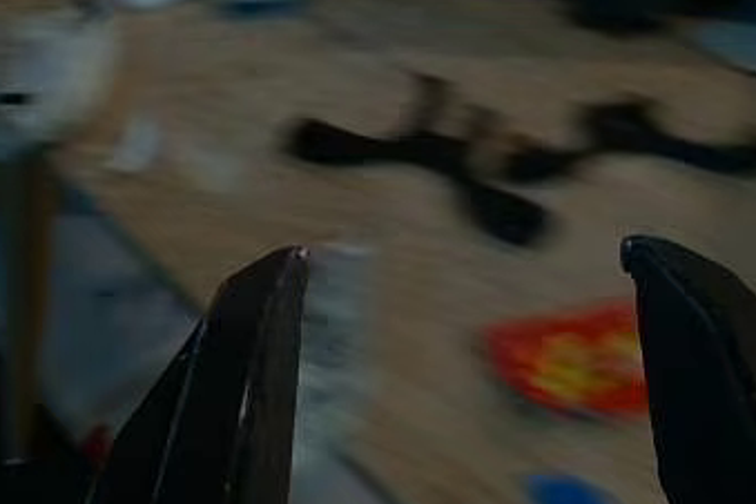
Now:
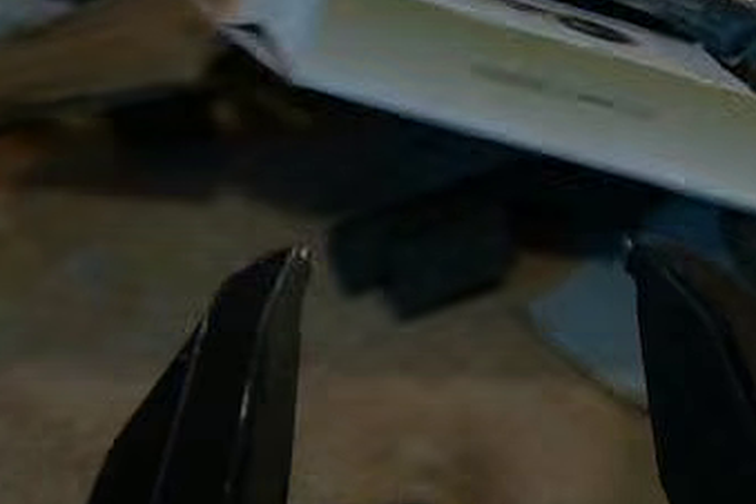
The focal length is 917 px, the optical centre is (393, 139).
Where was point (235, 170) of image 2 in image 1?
out of view
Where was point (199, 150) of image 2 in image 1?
out of view
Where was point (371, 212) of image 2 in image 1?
out of view
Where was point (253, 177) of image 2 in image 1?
out of view
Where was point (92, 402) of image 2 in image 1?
[441, 65]
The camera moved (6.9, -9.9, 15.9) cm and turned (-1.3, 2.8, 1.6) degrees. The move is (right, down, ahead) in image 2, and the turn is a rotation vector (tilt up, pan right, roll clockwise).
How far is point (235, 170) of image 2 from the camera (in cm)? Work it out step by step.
Same point in image 1: out of view, so can't triangulate
Depth by eye ≈ 27.5 cm
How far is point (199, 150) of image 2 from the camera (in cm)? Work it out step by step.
Same point in image 1: out of view, so can't triangulate
Depth by eye ≈ 28.1 cm
